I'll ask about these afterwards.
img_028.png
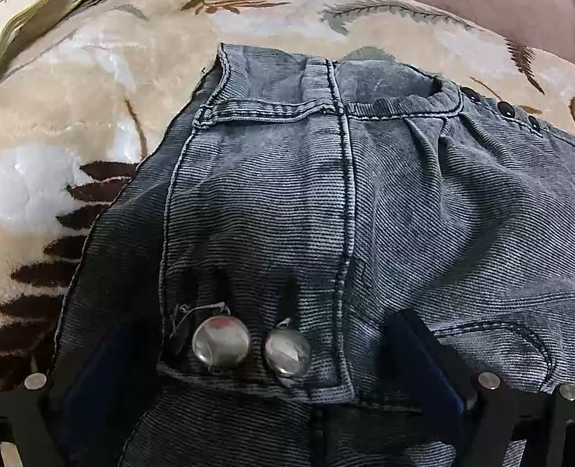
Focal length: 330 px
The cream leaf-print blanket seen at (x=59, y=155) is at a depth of 0.111 m.
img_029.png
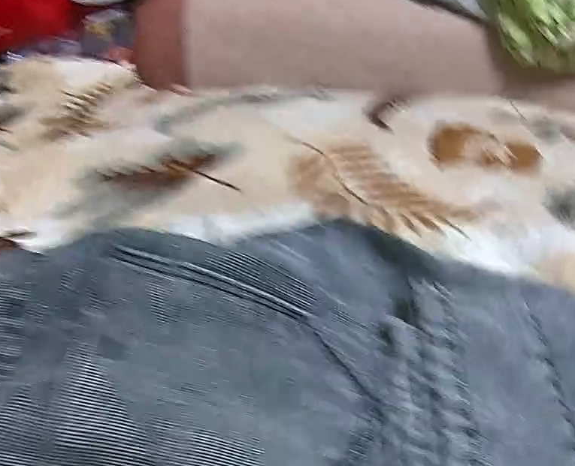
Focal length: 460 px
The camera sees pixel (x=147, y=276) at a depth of 0.189 m.
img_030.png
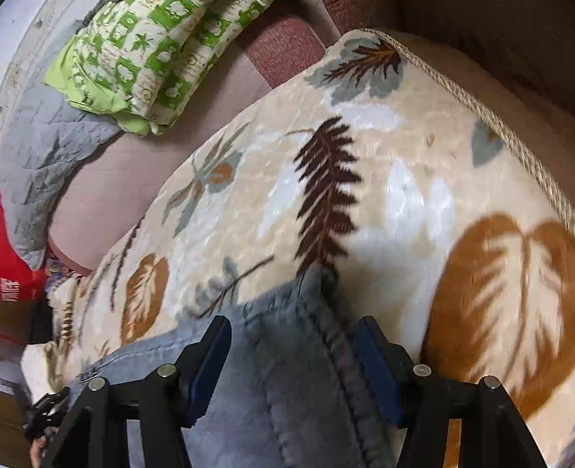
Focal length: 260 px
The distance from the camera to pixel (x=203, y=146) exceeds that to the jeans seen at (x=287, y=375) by 0.209 m.
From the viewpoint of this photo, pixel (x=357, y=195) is 0.159 m away.
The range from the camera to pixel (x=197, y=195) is 0.277 m.
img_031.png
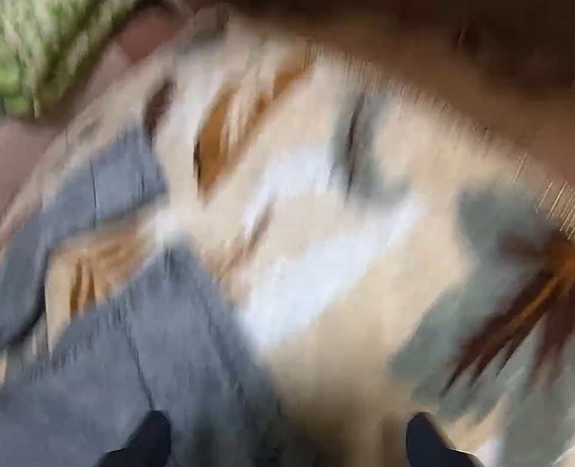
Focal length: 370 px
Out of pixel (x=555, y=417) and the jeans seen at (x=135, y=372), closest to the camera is pixel (x=555, y=417).
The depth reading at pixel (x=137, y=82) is 0.498 m.
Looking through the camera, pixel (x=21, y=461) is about 0.183 m away.
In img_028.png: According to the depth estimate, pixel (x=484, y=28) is 0.316 m from the camera.
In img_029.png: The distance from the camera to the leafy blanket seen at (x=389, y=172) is 0.377 m.
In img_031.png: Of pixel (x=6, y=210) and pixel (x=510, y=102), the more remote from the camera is pixel (x=6, y=210).
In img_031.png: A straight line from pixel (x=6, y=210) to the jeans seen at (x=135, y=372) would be 0.575 m long.
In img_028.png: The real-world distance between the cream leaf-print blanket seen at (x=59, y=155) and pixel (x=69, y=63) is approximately 0.054 m.
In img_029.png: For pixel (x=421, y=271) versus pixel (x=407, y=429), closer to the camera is pixel (x=407, y=429).
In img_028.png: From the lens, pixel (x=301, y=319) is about 0.092 m away.
